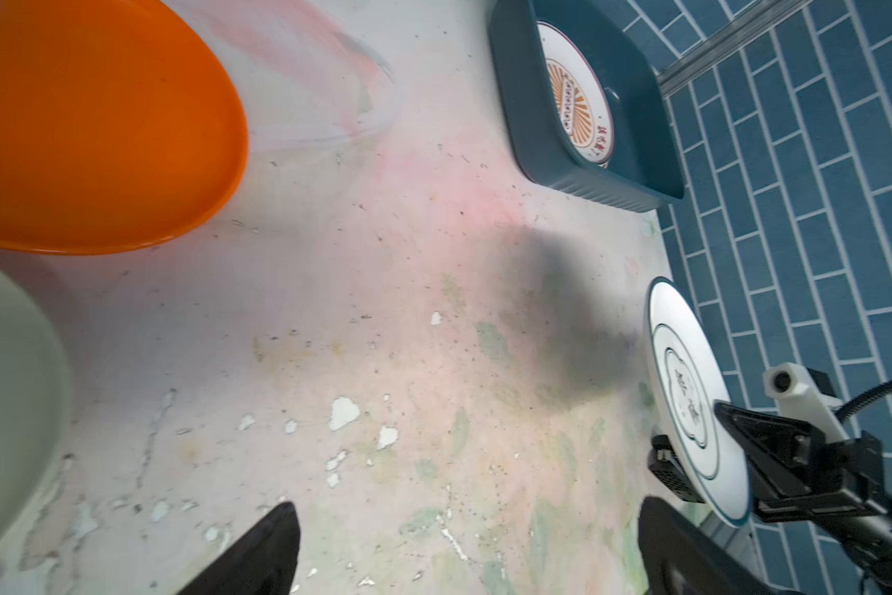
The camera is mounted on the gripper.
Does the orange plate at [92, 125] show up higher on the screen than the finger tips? Yes
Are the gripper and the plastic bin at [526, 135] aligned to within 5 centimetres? No
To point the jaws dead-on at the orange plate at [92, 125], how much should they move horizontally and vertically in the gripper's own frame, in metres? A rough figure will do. Left by 0.19 metres; up by 0.09 metres
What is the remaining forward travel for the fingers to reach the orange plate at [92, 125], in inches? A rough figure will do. 5 inches
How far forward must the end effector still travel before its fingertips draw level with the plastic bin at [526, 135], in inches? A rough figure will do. 14 inches
